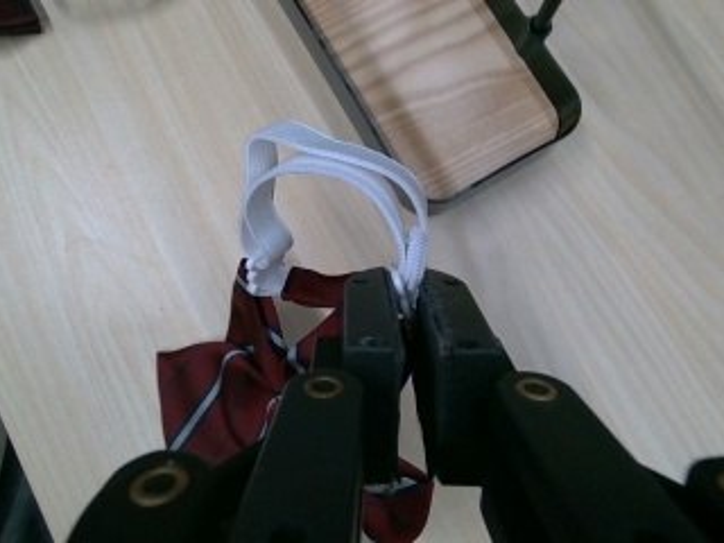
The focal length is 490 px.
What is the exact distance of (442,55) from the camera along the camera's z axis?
0.261 m

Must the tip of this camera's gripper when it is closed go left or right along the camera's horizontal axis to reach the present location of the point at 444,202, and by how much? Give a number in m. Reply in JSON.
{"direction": "right", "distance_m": 0.035}

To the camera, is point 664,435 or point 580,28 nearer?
point 664,435

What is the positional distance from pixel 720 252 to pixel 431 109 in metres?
0.174

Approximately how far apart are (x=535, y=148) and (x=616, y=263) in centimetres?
7.6

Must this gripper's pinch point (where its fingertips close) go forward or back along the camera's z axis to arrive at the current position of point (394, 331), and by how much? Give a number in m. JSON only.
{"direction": "back", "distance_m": 0.029}

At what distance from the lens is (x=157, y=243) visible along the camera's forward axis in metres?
0.254

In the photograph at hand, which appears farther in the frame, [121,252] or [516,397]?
[121,252]

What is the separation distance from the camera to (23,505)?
1.035ft

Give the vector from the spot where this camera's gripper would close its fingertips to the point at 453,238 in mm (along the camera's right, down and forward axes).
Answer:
(42, -26, 150)

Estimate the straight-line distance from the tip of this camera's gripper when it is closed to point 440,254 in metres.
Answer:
0.154

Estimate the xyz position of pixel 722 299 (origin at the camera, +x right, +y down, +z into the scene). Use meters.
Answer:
(0.192, 0.015, 0.264)

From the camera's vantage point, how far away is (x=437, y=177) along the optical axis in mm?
253

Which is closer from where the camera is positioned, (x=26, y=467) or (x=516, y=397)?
(x=516, y=397)

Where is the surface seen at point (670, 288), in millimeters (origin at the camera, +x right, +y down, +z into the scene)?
(165, 9, 264)

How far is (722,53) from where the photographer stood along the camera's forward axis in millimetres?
281

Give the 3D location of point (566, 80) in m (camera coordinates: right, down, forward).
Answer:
(0.102, -0.095, 0.245)

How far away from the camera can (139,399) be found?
243 millimetres

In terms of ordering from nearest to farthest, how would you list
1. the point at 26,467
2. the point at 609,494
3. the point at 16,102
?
1. the point at 609,494
2. the point at 26,467
3. the point at 16,102

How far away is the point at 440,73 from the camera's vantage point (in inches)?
10.23

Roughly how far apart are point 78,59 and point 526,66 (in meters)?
0.243

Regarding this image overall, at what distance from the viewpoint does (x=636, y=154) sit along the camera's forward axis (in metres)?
0.271

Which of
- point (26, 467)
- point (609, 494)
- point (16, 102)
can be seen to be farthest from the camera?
point (16, 102)

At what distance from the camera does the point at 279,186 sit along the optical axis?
26.1 cm

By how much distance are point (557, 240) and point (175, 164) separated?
0.684 feet

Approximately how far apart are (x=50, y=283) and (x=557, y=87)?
0.279 m
